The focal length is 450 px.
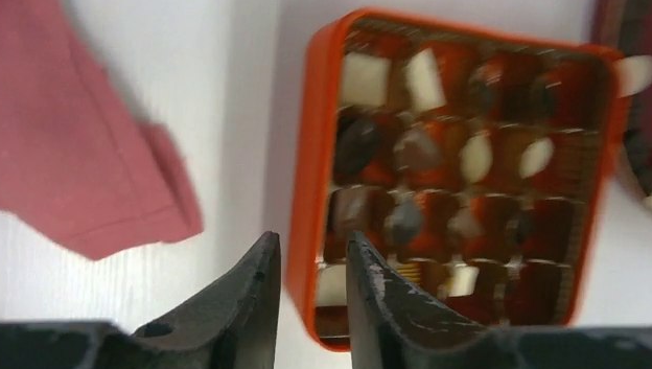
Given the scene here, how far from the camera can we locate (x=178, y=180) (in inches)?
10.13

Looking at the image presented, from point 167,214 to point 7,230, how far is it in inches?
3.47

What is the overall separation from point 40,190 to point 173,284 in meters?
0.095

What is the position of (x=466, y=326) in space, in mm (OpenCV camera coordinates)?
(23, 24, 75)

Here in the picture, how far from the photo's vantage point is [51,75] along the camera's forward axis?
20.5 centimetres

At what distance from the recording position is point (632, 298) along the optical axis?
385 mm

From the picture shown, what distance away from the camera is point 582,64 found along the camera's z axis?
273 millimetres

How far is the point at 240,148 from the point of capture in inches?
10.68

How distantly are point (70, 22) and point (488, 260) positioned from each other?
0.930ft

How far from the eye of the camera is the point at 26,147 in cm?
20.1

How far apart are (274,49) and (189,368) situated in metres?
0.243

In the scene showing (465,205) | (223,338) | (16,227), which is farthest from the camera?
(465,205)

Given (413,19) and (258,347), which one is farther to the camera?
(413,19)

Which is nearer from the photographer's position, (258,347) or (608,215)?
(258,347)

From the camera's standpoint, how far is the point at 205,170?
0.268 metres

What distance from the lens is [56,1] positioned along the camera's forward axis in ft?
0.695

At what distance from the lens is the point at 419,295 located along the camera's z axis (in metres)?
0.093

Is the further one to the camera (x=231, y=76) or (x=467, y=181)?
(x=467, y=181)

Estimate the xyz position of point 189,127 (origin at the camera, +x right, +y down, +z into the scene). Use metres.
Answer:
(-0.079, -0.033, 0.261)

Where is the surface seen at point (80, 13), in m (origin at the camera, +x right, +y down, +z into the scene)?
(-0.130, -0.091, 0.234)

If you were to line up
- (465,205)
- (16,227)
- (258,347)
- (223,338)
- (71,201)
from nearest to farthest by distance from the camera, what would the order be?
1. (223,338)
2. (258,347)
3. (71,201)
4. (16,227)
5. (465,205)

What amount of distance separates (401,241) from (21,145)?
0.684ft

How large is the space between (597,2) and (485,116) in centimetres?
12.9
